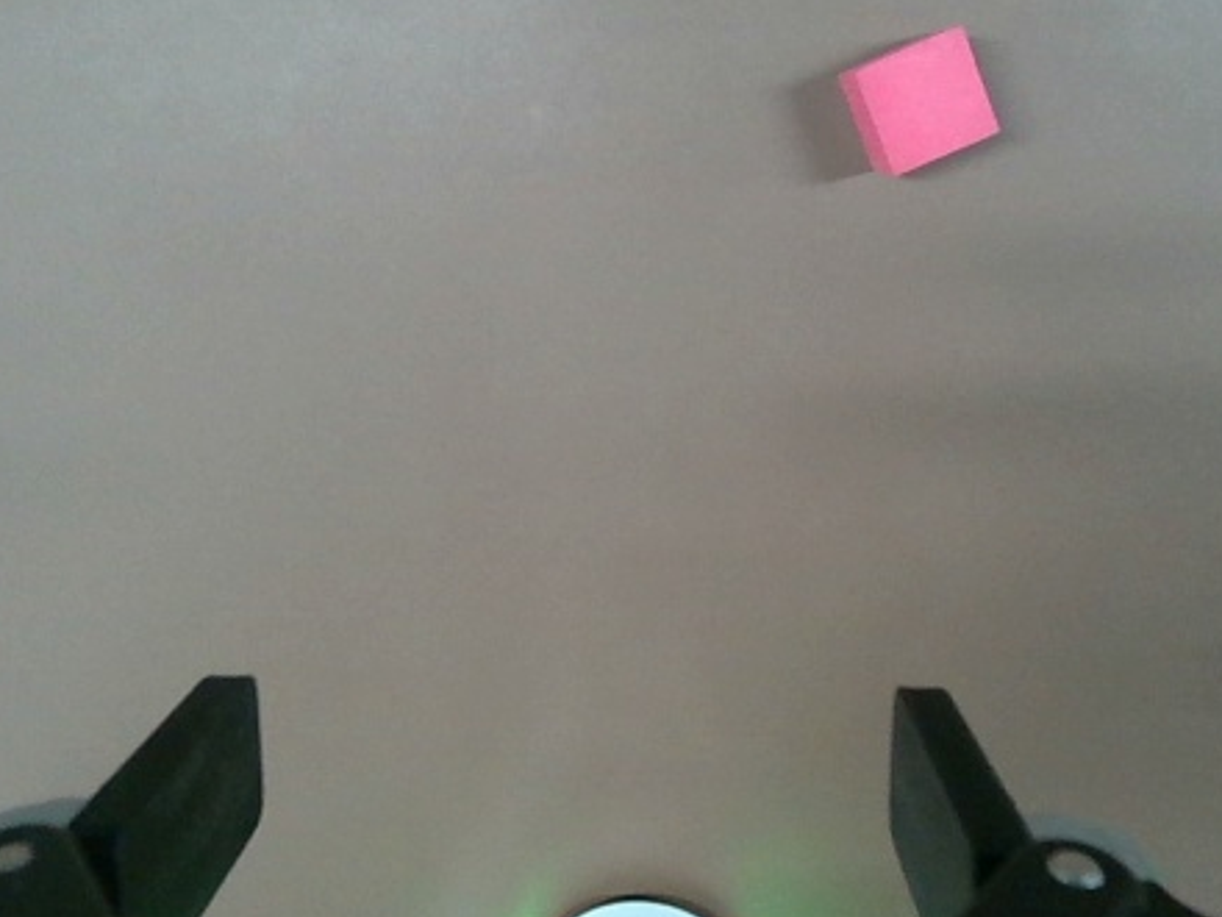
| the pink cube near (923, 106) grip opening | 66 millimetres |
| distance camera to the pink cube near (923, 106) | 563 millimetres |
